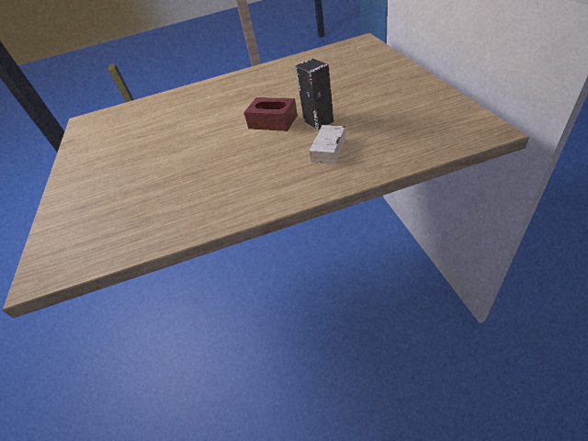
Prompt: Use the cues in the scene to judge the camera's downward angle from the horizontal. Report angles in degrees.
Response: 45

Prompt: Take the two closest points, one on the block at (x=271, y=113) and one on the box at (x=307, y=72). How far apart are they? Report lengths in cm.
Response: 2.6

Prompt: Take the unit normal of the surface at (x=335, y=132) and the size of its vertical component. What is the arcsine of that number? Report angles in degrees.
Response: 89

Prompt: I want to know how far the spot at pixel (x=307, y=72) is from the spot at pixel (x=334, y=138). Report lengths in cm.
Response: 15.0

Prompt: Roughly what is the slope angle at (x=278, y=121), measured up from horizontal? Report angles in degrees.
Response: 90

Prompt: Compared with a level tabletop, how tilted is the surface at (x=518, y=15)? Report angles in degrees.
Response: 90

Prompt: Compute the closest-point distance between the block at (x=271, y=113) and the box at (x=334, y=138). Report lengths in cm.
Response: 9.5

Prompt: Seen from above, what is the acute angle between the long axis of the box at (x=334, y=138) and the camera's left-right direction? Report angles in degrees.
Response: 71

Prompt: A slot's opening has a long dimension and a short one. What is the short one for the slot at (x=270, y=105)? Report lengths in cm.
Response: 3.6

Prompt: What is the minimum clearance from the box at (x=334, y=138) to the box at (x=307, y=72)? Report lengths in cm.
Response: 3.3

